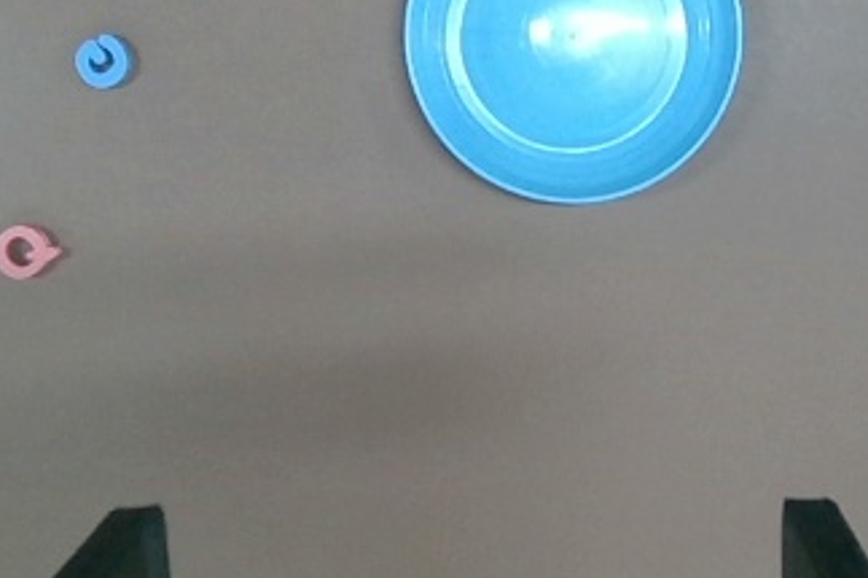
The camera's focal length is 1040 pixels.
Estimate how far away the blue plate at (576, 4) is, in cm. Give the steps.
Physical size ~ 19.7 cm
Opposite edges: (407, 34), (740, 34)
Apparent size = 740 - 407 = 333 px
Depth = focal length * physical size / apparent size = 1040 * 19.7 / 333 = 61.5 cm
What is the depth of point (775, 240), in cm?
63.8
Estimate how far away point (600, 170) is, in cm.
62.2
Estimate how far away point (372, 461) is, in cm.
64.3
